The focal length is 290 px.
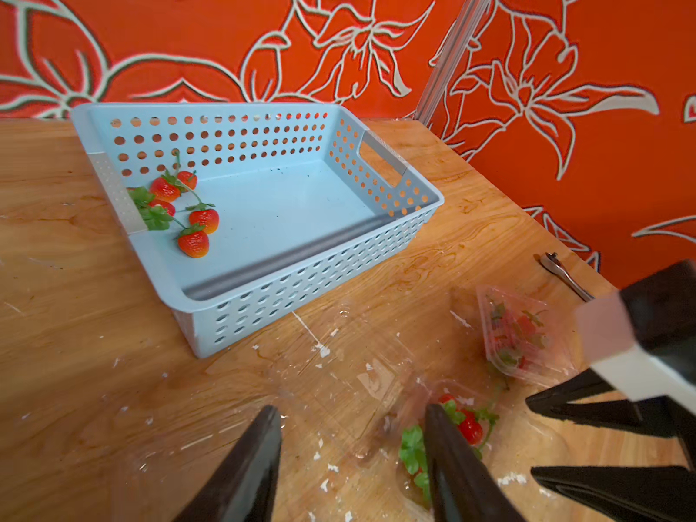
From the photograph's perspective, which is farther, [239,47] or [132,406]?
[239,47]

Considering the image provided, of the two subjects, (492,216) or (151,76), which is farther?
(492,216)

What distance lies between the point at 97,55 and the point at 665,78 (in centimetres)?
80.3

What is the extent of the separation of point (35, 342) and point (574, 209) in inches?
30.90

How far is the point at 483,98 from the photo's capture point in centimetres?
65.0

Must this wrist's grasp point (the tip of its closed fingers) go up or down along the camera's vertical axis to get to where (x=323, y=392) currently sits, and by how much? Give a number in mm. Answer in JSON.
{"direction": "down", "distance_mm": 51}

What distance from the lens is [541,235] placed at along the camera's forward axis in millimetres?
538

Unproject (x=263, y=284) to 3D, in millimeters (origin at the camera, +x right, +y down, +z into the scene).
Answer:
(-53, 14, 186)

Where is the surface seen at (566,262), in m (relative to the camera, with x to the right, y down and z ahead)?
(0.380, 0.003, 0.502)

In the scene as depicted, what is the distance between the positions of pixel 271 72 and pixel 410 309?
411 mm

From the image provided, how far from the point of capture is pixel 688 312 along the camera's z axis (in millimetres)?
102

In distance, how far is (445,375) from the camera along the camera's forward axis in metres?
0.29

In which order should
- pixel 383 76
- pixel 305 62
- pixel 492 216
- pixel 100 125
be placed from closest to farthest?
pixel 100 125
pixel 305 62
pixel 492 216
pixel 383 76

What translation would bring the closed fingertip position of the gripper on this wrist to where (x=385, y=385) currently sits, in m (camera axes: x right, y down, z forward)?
(0.031, 0.054, 0.163)

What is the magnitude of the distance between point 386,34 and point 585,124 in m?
0.41

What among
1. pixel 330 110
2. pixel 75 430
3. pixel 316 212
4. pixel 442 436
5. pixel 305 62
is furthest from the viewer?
pixel 305 62

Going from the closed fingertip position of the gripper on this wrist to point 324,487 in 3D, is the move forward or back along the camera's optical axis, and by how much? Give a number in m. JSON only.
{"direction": "forward", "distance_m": 0.104}

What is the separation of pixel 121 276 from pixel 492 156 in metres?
0.72

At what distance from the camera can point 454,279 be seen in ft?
1.25

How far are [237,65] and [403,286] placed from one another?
1.271ft

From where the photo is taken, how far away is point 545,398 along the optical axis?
0.662ft

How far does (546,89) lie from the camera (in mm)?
562

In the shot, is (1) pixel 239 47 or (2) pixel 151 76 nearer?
(2) pixel 151 76

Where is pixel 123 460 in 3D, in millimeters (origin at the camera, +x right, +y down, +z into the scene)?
(-132, 110, 178)

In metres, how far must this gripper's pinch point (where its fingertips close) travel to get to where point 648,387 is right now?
0.12

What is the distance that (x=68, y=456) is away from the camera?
172 millimetres

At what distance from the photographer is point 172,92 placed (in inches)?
15.87
